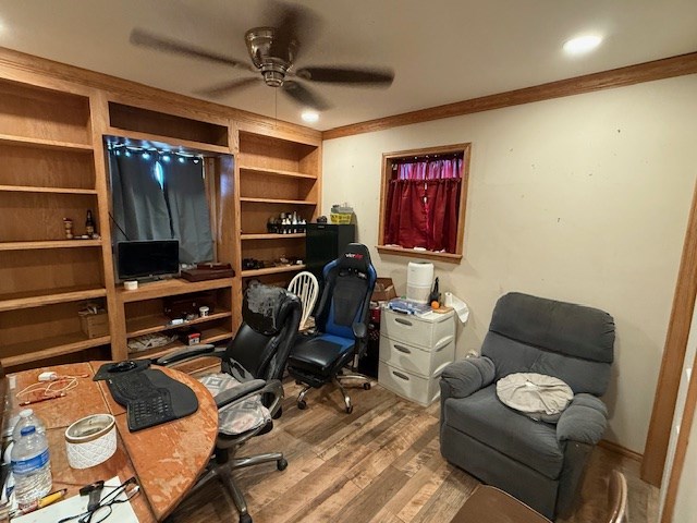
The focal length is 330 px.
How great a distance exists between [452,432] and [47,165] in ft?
11.6

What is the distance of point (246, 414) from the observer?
5.65 ft

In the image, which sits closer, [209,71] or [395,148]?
[209,71]

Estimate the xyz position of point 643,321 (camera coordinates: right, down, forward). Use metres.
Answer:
(1.93, 0.40, 2.19)

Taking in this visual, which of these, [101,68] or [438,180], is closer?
[101,68]

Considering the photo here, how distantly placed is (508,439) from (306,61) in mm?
2557

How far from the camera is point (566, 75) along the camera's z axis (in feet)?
7.49

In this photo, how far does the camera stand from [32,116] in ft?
8.22

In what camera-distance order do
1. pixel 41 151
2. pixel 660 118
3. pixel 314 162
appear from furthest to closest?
pixel 314 162
pixel 41 151
pixel 660 118

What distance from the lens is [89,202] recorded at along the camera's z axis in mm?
2807

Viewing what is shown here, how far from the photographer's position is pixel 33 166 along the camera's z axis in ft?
8.39

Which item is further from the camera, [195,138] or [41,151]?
[195,138]

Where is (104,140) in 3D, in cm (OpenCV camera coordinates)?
(-190, -94, 259)

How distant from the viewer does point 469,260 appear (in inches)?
118

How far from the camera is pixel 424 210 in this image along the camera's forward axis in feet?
10.8

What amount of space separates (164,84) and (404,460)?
3.32 metres

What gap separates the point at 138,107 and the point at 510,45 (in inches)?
108

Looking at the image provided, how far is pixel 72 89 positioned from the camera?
239cm

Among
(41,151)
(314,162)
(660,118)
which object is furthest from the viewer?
(314,162)

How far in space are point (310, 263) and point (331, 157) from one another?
1.31m

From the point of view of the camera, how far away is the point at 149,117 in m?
3.10

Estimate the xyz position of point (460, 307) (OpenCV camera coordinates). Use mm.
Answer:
(1012, 420, 3025)

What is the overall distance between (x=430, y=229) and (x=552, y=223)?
105cm
